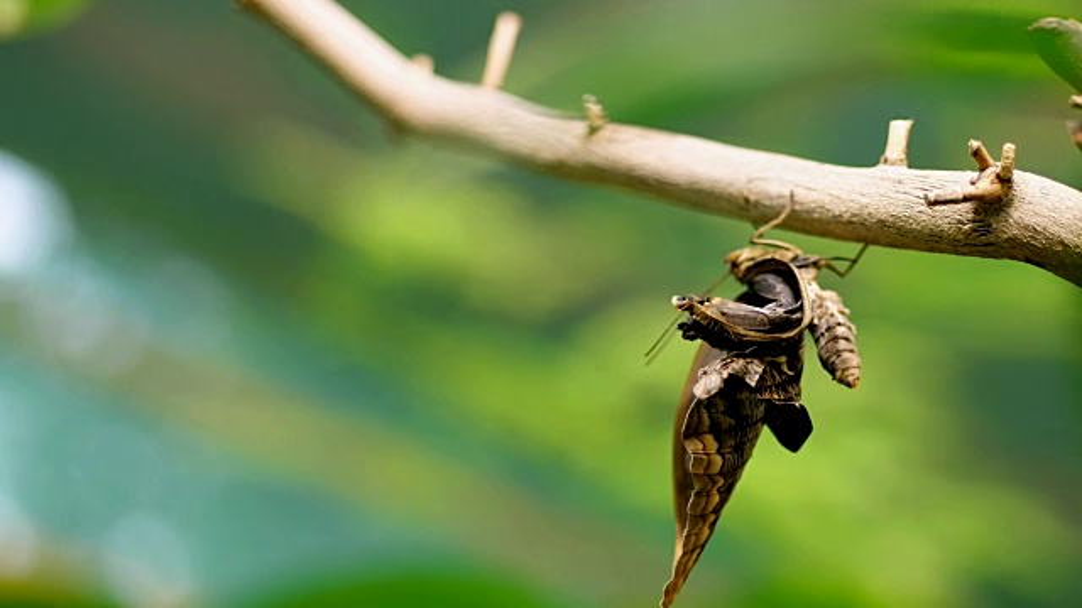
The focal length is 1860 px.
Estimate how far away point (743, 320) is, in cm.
32.2
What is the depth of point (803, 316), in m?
0.33
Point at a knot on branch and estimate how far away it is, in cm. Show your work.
Position in the image: (983, 181)
Opposite edges: (928, 205), (1013, 157)
Size in pixels = √((1013 - 928)² + (205 - 157)²) = 98 px
Real size ≈ 1.6 cm
Distance = focal length · real size / size in pixels = 1860 · 1.6 / 98 = 30.4 cm
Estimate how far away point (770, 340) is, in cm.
32.1
